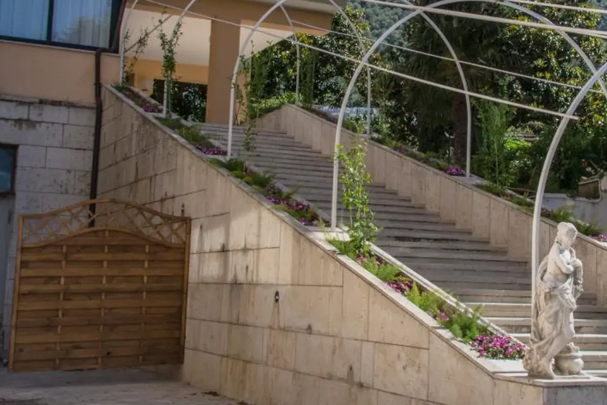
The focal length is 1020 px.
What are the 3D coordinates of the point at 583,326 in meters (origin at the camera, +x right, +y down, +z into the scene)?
(2.81, 1.25, 10.21)

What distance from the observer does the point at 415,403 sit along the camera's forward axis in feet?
27.7

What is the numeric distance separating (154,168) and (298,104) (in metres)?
4.81

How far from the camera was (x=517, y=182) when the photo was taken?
59.1ft

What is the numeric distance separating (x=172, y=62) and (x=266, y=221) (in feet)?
22.4

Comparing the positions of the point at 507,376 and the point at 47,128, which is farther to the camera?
the point at 47,128

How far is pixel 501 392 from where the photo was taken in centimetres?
737

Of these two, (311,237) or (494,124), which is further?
(494,124)

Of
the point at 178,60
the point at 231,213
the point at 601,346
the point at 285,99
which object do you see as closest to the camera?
the point at 601,346

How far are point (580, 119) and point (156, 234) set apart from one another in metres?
6.18

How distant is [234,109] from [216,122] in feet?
1.66

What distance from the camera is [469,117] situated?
43.8 feet

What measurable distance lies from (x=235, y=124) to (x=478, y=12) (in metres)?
5.90

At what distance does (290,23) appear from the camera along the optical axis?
15.6 meters

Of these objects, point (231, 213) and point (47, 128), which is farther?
point (47, 128)

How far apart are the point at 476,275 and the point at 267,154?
18.4 feet

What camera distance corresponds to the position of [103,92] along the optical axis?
54.8 feet

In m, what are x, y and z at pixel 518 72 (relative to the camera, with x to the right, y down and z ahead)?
(4.32, -2.61, 20.20)

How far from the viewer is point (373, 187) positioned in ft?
50.8

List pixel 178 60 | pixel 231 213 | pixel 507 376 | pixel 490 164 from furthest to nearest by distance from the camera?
pixel 178 60, pixel 490 164, pixel 231 213, pixel 507 376

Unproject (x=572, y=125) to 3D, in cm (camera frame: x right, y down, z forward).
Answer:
(488, -140, 1822)

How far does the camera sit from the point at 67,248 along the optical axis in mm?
13173

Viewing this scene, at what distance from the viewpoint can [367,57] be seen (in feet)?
33.5
